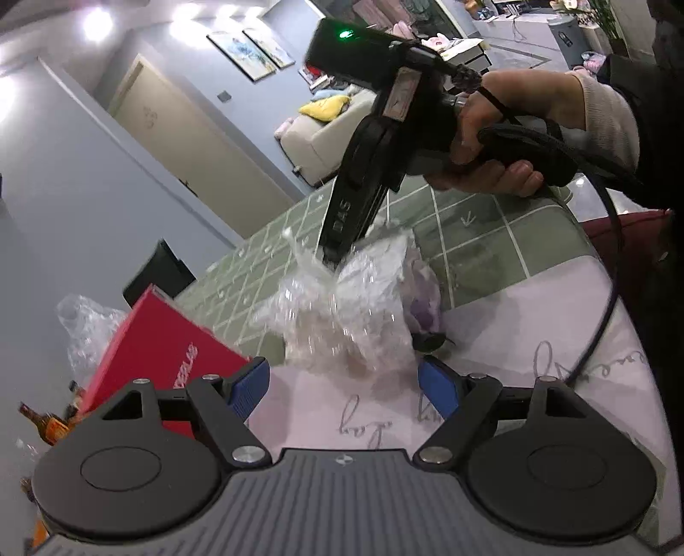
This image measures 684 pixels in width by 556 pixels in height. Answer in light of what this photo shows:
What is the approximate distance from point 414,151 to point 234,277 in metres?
0.35

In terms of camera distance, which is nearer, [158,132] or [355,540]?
[355,540]

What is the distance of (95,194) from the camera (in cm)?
106.1

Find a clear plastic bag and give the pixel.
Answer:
(342,316)

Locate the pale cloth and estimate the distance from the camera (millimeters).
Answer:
[491, 333], 151 millimeters

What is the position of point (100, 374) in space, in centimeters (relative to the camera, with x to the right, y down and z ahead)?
(-18.4, 6.5, 18.2)

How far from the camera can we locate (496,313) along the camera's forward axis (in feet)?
0.51

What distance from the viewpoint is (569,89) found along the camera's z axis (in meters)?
0.14

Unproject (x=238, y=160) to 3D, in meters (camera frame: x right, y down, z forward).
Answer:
(-0.888, -1.052, 2.414)

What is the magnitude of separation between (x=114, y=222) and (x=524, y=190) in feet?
4.87

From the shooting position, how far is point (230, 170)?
2481 millimetres

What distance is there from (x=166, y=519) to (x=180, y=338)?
22.4cm

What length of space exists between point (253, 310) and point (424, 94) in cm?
26.8

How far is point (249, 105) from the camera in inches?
96.85

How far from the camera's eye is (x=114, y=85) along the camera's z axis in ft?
5.97

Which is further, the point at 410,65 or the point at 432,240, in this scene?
the point at 432,240

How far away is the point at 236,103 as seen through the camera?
7.623 ft

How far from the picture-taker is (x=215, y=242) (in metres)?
1.59

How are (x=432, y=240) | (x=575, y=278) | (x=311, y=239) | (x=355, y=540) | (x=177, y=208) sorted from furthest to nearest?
(x=177, y=208), (x=311, y=239), (x=432, y=240), (x=575, y=278), (x=355, y=540)
